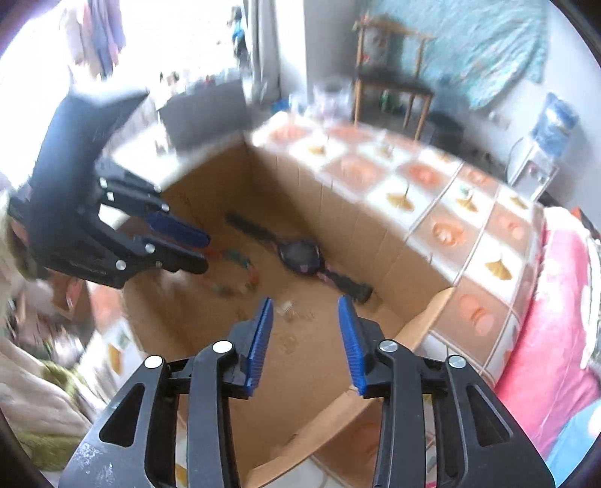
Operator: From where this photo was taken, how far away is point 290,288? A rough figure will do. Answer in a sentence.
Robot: It's roughly 28 cm from the lens.
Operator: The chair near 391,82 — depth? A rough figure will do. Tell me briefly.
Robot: Close to 92 cm.
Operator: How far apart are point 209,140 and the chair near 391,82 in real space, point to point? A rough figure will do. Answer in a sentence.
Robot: My estimate is 120 cm.
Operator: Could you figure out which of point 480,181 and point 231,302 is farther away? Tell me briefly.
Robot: Probably point 480,181.
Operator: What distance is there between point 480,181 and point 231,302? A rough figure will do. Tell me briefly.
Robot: Looks like 52 cm.
